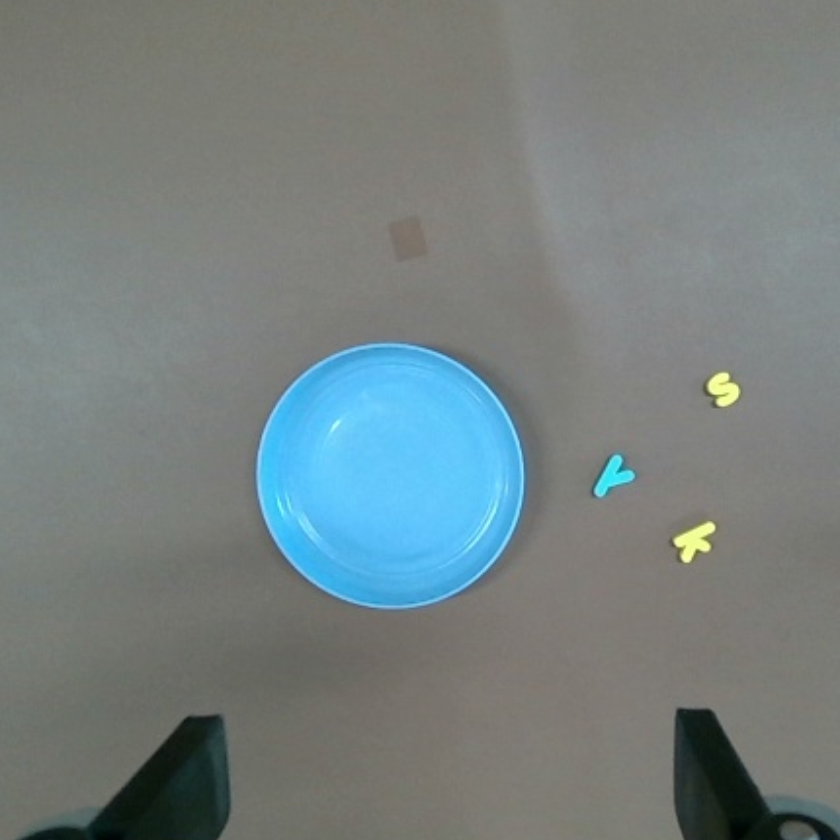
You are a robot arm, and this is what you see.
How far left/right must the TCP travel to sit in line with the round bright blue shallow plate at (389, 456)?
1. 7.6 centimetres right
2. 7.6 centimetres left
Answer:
2
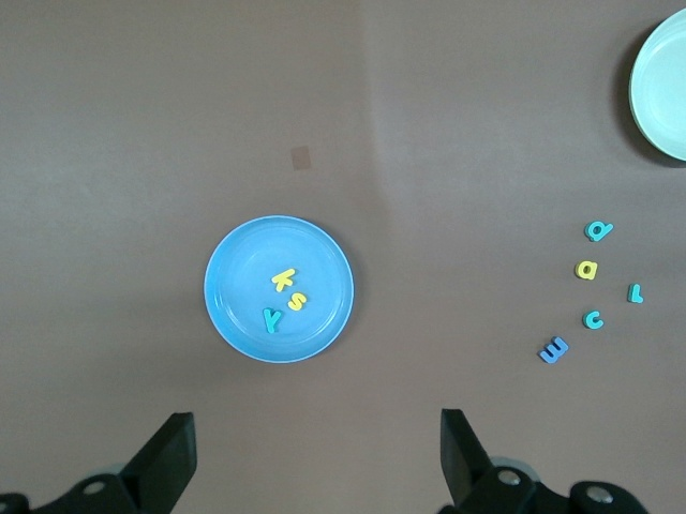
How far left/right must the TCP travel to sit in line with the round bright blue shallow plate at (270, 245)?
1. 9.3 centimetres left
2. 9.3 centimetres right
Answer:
1
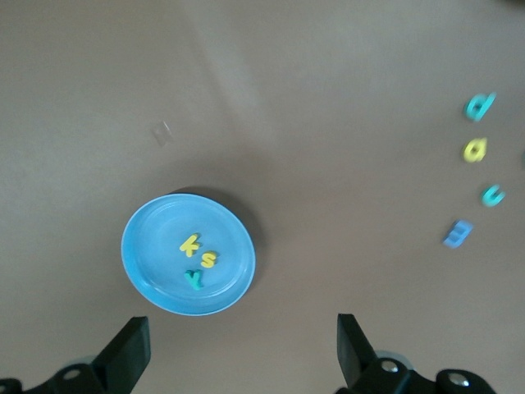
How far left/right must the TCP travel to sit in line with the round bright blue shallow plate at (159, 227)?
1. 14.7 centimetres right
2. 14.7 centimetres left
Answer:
2
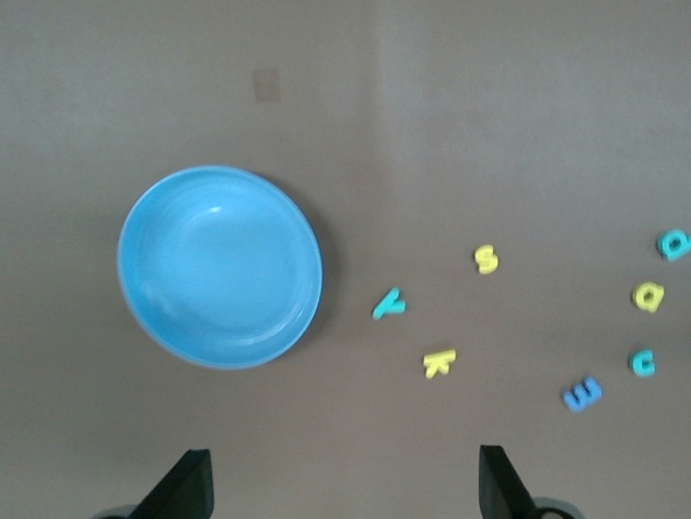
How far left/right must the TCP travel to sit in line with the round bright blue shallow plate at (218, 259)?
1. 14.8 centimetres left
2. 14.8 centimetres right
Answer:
1
